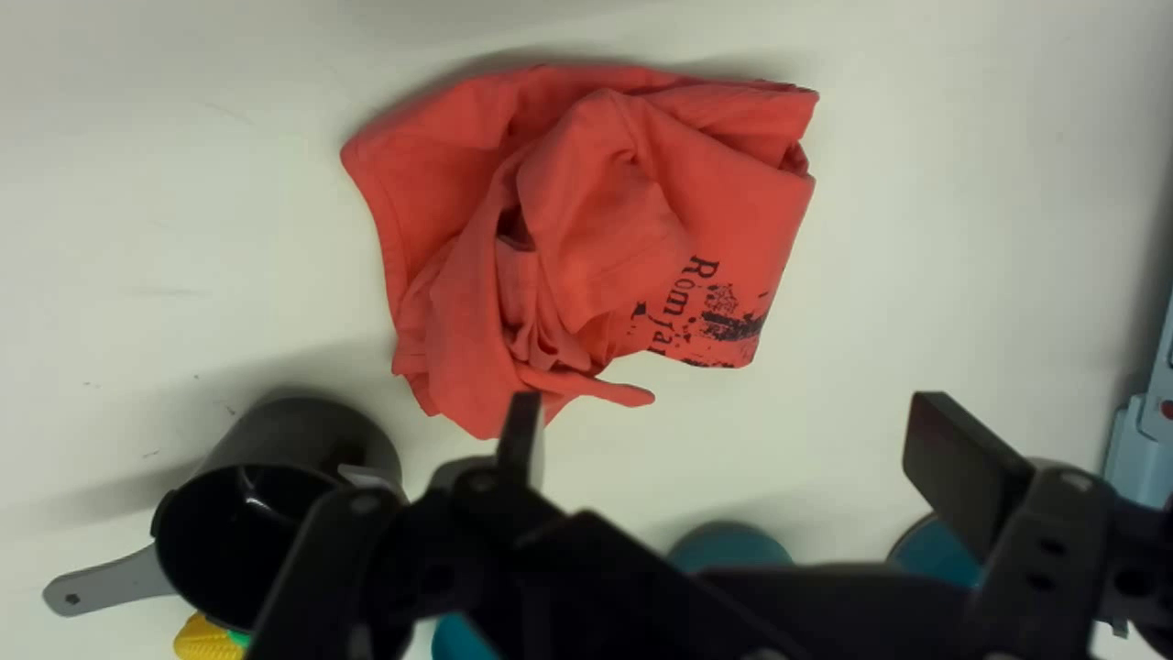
The shirt at (596, 211) is approximately 0.236 metres in width.
From the lens, the shirt at (596, 211) is about 0.323 metres away.
